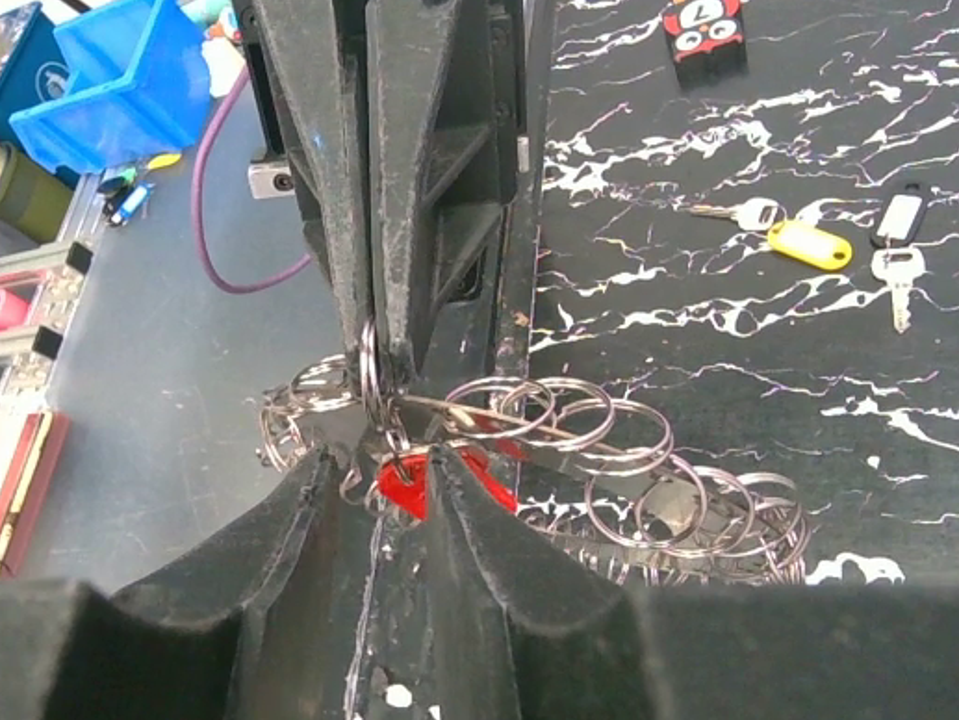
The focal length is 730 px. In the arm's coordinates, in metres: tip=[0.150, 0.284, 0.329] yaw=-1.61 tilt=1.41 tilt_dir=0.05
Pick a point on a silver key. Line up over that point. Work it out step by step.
Silver key: pixel (896, 266)
Where the gripper would land: (649, 660)
Gap right in the image ≈ 0.174 m
Gap up in the image ≈ 0.200 m
Image right, in the arm's axes = (cos(yaw), sin(yaw)) = (cos(-1.61), sin(-1.61)) = (-0.039, -0.999)
Image up, in the arm's axes = (-sin(yaw), cos(yaw)) = (0.999, -0.039)
Move = gap right * image right + gap up * image up = 0.174 * (-0.039, -0.999) + 0.200 * (0.999, -0.039) = (0.193, -0.182) m
Target = tip + move = (0.150, 0.284) + (0.193, -0.182) = (0.343, 0.102) m
Distance to move = sqrt(0.193^2 + (-0.182)^2) = 0.265 m
Already lined up (within 0.02 m)? 0.265 >= 0.02, so no
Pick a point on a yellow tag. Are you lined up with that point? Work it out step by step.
Yellow tag: pixel (802, 242)
Where the gripper would land: (649, 660)
Gap right in the image ≈ 0.132 m
Gap up in the image ≈ 0.230 m
Image right, in the arm's axes = (cos(yaw), sin(yaw)) = (cos(-1.61), sin(-1.61)) = (-0.039, -0.999)
Image up, in the arm's axes = (-sin(yaw), cos(yaw)) = (0.999, -0.039)
Move = gap right * image right + gap up * image up = 0.132 * (-0.039, -0.999) + 0.230 * (0.999, -0.039) = (0.225, -0.141) m
Target = tip + move = (0.150, 0.284) + (0.225, -0.141) = (0.375, 0.143) m
Distance to move = sqrt(0.225^2 + (-0.141)^2) = 0.266 m
Lined up (within 0.02 m)? 0.266 >= 0.02, so no
